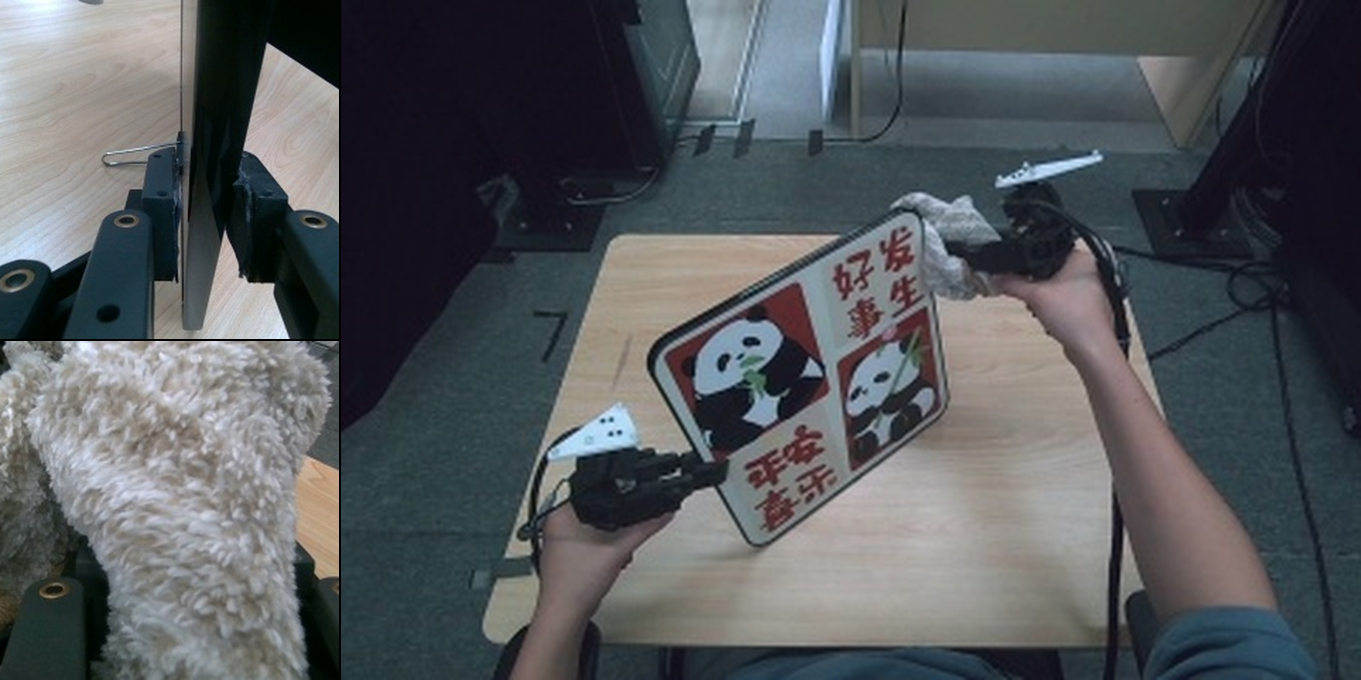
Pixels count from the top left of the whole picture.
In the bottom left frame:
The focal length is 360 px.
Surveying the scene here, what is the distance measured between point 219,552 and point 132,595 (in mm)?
18

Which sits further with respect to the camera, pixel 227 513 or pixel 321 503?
pixel 321 503

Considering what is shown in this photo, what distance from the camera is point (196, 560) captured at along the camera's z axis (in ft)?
0.212

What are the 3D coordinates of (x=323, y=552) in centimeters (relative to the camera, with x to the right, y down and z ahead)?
(13.7, 3.7, 32.5)

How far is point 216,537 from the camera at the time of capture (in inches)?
2.60

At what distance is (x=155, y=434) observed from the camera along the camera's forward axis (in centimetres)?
7.2

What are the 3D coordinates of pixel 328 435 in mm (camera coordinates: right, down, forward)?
(538, -254, 1243)

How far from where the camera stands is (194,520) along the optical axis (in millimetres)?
67

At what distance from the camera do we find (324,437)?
1243mm

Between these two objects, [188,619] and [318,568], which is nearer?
[188,619]

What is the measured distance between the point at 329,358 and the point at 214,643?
1.655 metres

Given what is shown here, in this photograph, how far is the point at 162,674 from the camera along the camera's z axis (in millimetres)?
62

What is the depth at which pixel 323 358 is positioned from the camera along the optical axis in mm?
1464

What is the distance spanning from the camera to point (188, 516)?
0.067 meters
